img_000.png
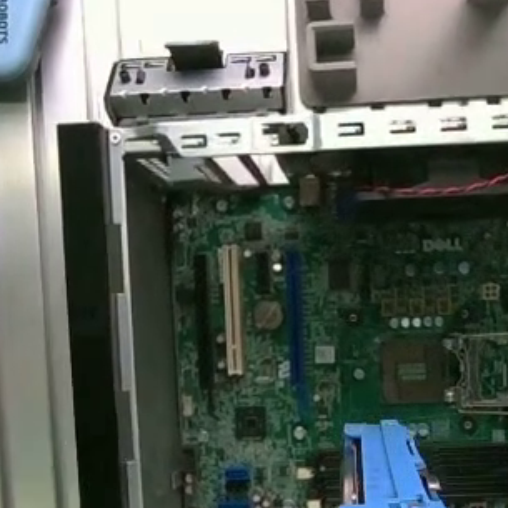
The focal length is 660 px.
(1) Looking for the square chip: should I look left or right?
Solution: right
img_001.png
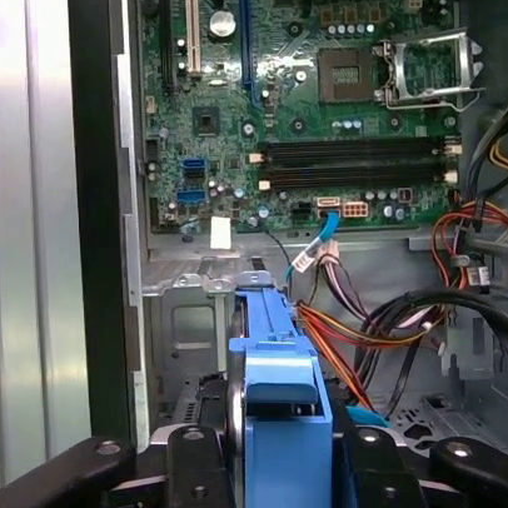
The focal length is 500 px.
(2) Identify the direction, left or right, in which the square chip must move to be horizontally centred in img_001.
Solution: left
